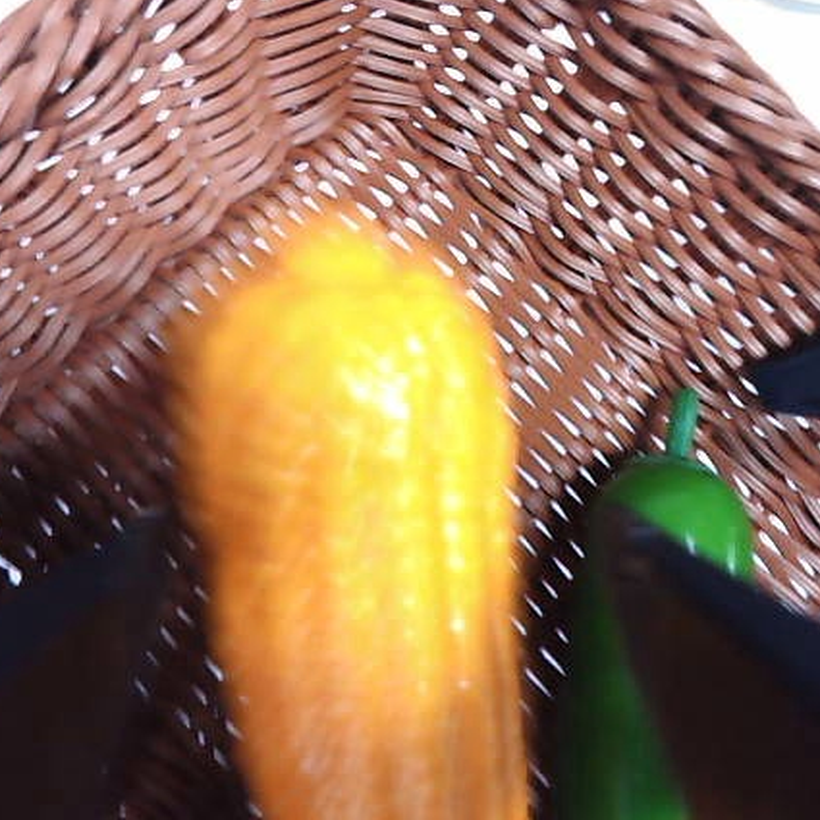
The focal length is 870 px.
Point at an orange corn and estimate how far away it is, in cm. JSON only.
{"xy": [340, 413], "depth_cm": 15.6}
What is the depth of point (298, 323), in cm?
16.1
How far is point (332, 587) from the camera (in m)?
0.153
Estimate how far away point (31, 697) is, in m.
0.103
